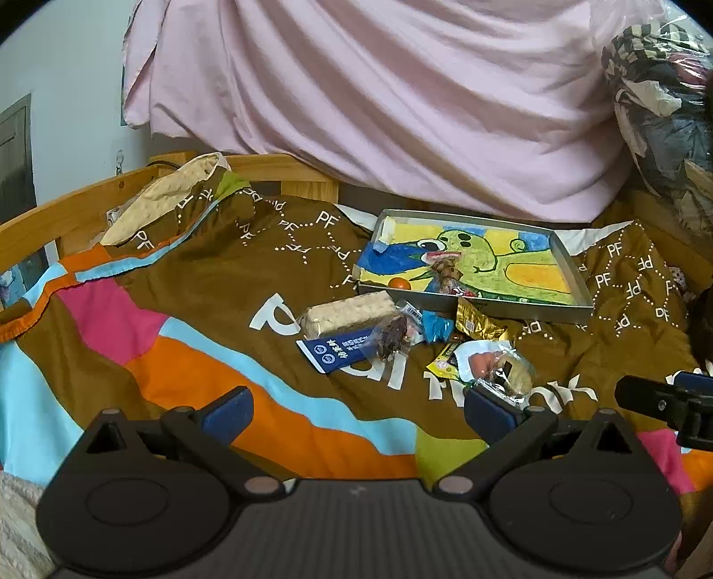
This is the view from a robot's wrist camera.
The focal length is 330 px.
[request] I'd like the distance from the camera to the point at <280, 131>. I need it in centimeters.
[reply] Estimated at 56.7 centimeters.
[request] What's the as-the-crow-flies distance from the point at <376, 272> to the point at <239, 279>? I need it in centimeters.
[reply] ~21.6 centimeters
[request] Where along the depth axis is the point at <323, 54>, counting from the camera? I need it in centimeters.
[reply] Looks like 46.7 centimeters.
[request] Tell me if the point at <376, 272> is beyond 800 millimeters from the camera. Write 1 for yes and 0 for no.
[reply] 0
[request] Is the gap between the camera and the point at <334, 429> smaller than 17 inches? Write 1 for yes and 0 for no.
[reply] 1
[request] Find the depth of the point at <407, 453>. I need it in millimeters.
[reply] It's roughly 233 millimeters from the lens.
